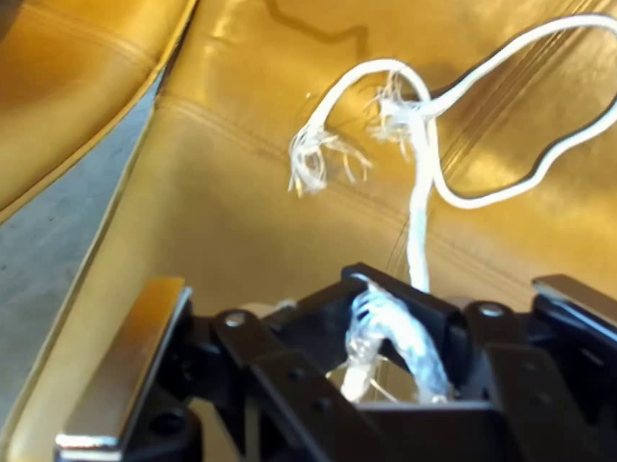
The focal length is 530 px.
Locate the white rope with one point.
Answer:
(417, 226)

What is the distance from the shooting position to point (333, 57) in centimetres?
35.5

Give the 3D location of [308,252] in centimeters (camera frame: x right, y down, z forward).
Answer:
(-0.1, 1.6, 38.0)

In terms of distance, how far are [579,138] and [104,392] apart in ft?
1.176

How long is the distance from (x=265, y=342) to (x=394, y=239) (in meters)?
0.305

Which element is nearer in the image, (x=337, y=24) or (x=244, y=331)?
(x=244, y=331)

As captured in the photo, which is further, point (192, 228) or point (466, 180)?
point (466, 180)

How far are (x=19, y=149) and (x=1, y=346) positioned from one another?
0.206 metres

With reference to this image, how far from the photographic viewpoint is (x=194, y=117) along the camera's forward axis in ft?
1.182

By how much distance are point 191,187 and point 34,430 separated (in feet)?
0.566

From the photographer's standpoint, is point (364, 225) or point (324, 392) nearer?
point (324, 392)

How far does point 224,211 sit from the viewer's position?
1.150 feet

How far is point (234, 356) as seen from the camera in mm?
108

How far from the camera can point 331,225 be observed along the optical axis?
0.393 metres

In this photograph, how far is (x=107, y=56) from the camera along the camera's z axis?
13.17 inches

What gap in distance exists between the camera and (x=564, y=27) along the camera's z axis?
328mm

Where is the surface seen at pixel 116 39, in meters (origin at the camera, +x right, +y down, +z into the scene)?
(-0.126, -0.126, 0.338)

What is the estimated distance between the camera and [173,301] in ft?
0.418
